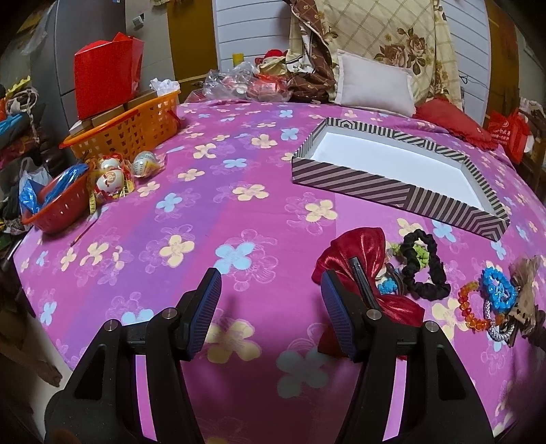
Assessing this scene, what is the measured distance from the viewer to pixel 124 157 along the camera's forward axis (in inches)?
13.09

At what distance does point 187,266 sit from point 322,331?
0.13 metres

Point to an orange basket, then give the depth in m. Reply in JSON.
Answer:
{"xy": [129, 129], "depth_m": 0.326}

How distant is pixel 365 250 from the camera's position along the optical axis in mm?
148

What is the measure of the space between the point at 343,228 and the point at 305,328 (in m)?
0.11

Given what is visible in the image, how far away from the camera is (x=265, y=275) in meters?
0.17

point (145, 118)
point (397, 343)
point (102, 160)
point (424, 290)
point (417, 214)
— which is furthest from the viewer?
point (145, 118)

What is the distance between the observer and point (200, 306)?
8.6 cm

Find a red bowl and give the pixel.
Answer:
(58, 201)

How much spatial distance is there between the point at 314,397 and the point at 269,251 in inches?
5.02

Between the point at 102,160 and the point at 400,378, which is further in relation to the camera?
the point at 102,160

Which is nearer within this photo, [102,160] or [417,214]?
[417,214]

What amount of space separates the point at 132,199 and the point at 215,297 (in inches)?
10.00

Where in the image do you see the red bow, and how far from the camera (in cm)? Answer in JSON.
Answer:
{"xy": [358, 249], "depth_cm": 14.7}

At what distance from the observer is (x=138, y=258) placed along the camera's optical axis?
0.19m

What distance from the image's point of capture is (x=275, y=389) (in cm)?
10.3

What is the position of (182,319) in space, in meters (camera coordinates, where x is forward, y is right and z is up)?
(0.075, -0.036, -0.039)

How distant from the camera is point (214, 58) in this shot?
3.127 feet

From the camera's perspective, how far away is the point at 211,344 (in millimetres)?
127

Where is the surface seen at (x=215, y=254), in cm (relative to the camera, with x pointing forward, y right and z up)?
(18.8, -5.1, -2.9)
